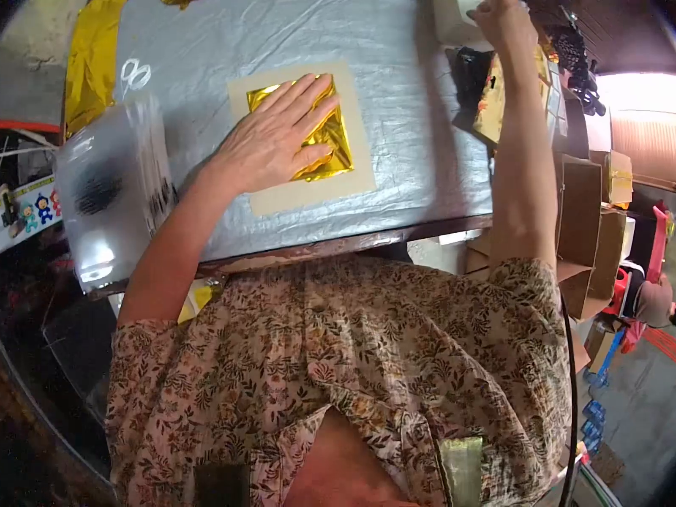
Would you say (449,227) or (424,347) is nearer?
(424,347)

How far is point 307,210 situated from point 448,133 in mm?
239

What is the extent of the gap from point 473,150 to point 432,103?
0.10 meters

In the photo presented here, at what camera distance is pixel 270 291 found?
32.4cm

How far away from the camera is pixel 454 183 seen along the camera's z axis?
0.35 meters

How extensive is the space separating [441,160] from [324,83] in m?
0.20

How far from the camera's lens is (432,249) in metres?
1.16

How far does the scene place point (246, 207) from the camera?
0.32 meters

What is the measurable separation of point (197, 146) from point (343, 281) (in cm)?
27.4

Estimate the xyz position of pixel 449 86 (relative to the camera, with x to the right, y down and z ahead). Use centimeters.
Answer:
(17.2, -25.4, 31.2)

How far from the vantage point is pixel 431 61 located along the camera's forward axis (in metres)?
0.30

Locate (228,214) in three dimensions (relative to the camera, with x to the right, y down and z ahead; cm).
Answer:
(-14.2, -5.1, 31.6)

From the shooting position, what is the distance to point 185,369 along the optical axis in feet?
0.65

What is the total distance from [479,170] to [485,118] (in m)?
0.09

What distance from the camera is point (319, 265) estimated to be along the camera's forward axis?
38.5cm

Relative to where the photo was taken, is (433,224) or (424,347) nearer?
(424,347)

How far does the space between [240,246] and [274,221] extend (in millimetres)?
56

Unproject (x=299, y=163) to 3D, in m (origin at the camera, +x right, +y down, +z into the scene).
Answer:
(-0.046, -0.108, 0.297)

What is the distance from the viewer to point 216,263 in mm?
316

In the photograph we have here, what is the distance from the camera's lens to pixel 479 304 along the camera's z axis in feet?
0.78
